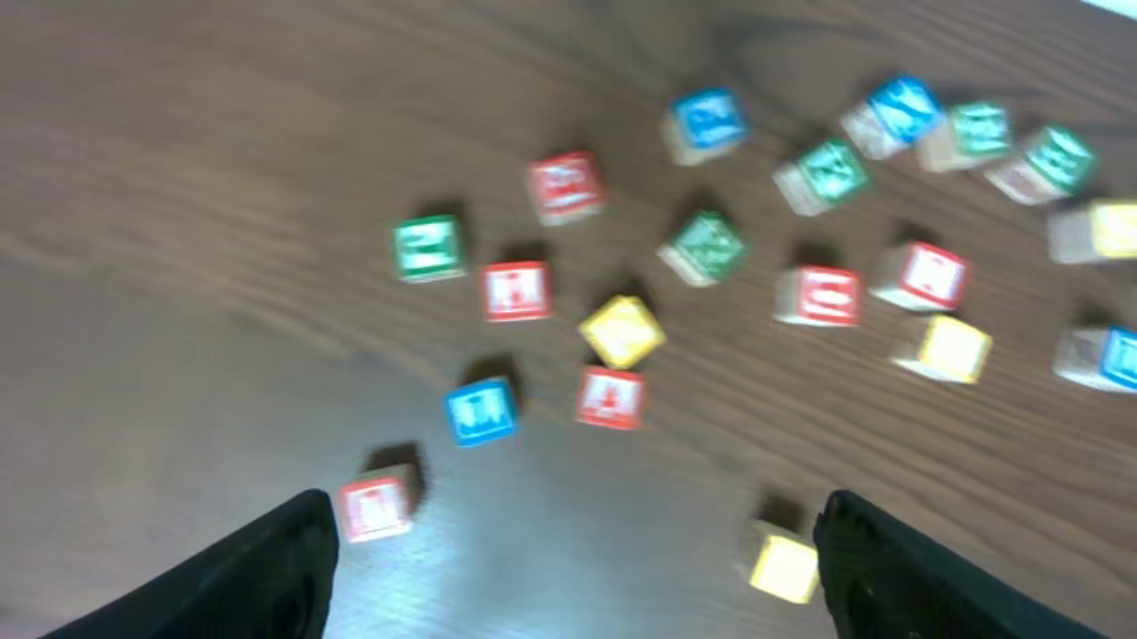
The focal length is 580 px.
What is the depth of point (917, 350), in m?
0.330
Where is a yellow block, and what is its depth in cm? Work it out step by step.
Pixel: (956, 345)
Edge pixels: (923, 337), (983, 361)
Size in the image = √((983 - 923)² + (361 - 337)²) = 65 px
True size ≈ 3.6 cm
Depth = focal length · true size / size in the image = 580 · 3.6 / 65 = 32.1 cm
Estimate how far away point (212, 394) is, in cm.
33.0
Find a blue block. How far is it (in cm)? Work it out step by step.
Pixel: (480, 405)
Edge pixels: (449, 421), (514, 403)
Size in the image = √((514 - 449)² + (421 - 403)²) = 67 px
True size ≈ 3.6 cm
Depth = focal length · true size / size in the image = 580 · 3.6 / 67 = 31.2 cm
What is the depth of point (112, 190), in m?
0.331
